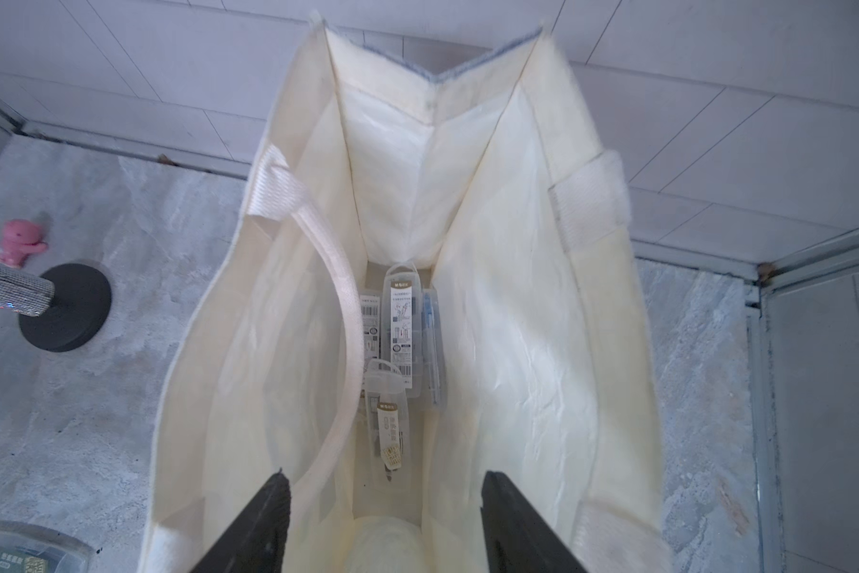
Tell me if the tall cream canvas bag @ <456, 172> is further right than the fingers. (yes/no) yes
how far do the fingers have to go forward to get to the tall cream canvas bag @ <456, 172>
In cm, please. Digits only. 18.2
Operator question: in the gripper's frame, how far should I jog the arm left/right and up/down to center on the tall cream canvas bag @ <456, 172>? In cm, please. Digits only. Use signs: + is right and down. [4.7, -6.3]
